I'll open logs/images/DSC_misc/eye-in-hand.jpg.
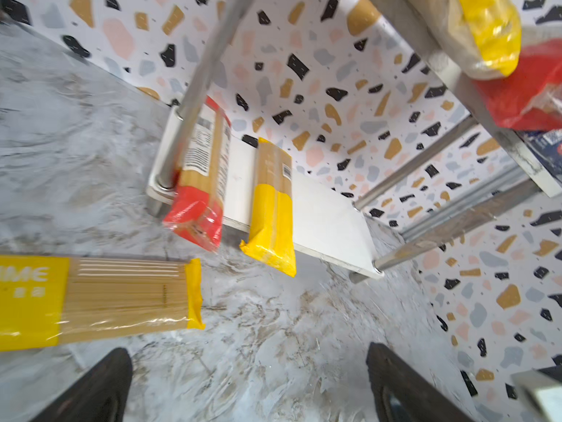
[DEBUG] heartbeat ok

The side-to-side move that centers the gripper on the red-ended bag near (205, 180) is 56 mm left.
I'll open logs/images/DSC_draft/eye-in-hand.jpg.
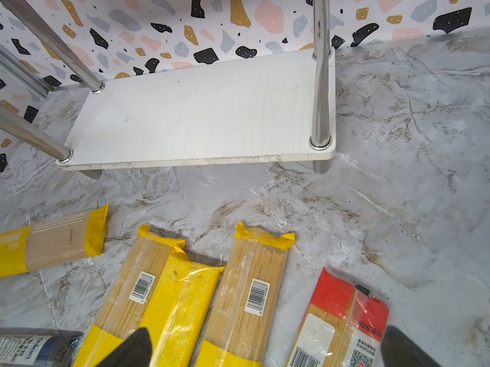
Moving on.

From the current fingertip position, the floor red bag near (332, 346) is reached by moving 75 mm right, 160 mm down and 104 mm forward.
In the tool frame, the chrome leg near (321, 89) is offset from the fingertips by 58 mm right, 79 mm up and 197 mm forward.
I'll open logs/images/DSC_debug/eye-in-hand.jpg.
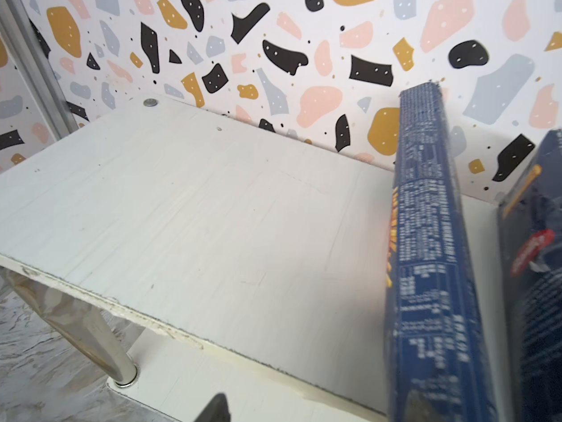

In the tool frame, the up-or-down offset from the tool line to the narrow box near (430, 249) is 19 mm up.
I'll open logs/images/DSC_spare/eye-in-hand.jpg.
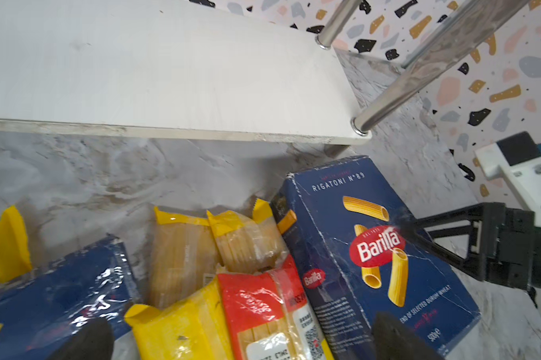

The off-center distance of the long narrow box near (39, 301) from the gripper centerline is 143 mm left.
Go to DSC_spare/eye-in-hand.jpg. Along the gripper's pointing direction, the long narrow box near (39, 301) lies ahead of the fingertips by 75 mm.
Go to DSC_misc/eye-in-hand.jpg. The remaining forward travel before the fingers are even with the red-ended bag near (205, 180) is 244 mm.
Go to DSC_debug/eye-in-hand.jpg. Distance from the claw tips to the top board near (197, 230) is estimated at 144 mm.
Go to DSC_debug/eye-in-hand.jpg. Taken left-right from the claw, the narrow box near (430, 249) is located 54 mm right.
